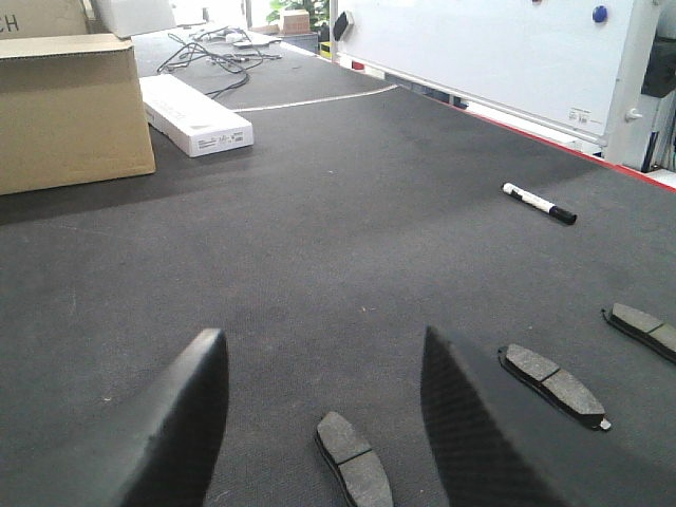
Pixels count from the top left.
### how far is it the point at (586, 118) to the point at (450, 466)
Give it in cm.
108.5 centimeters.

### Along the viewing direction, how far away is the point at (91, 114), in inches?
34.5 inches.

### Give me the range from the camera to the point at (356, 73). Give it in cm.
168.7 centimeters.

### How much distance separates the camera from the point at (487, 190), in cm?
88.4 centimeters.

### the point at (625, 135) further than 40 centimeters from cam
Yes.

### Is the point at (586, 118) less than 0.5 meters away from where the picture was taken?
No.

